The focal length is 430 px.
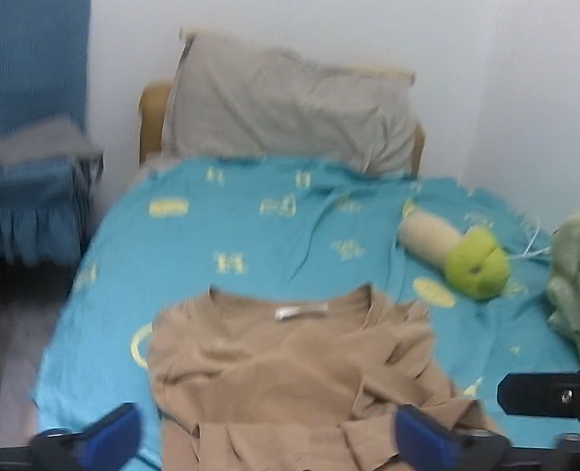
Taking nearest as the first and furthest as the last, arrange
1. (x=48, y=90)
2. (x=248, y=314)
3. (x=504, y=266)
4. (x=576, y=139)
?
(x=248, y=314) → (x=504, y=266) → (x=576, y=139) → (x=48, y=90)

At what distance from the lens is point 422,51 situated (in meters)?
1.27

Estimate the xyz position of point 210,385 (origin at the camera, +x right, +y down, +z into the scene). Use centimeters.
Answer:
(-5.7, 10.8, 29.2)

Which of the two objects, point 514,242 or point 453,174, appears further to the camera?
point 453,174

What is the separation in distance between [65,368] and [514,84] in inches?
55.63

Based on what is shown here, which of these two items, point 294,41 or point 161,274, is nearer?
point 161,274

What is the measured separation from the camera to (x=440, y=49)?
1277mm

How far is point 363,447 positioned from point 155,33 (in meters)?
1.23

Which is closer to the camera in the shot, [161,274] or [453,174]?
[161,274]

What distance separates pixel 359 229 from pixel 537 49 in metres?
0.93

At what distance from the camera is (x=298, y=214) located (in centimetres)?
75.5

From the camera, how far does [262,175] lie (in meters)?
0.94

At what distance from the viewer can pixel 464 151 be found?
143.6 centimetres

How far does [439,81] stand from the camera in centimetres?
132.0

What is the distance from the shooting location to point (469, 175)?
1460 mm

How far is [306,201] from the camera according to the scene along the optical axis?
817 millimetres

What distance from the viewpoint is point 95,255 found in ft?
1.92

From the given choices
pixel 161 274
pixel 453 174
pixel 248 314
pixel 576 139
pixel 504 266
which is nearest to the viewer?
pixel 248 314

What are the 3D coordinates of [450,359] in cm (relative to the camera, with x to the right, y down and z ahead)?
(17.9, 13.0, 43.4)

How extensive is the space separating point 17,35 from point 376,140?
1.10 m

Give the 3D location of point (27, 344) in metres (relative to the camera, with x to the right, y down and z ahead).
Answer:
(-0.661, 0.254, 0.909)

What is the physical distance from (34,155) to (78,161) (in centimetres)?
11.4

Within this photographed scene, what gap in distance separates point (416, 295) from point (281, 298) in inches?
7.56
